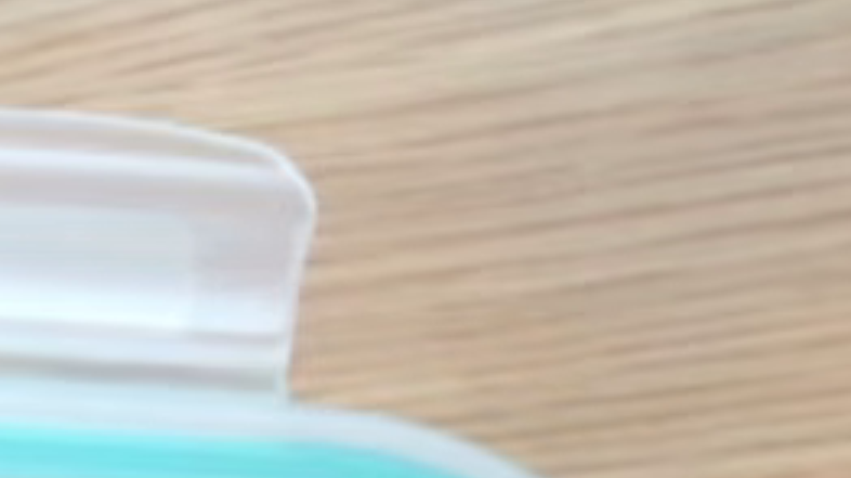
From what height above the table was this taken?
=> 214 millimeters
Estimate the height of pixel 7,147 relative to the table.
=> 0 millimeters
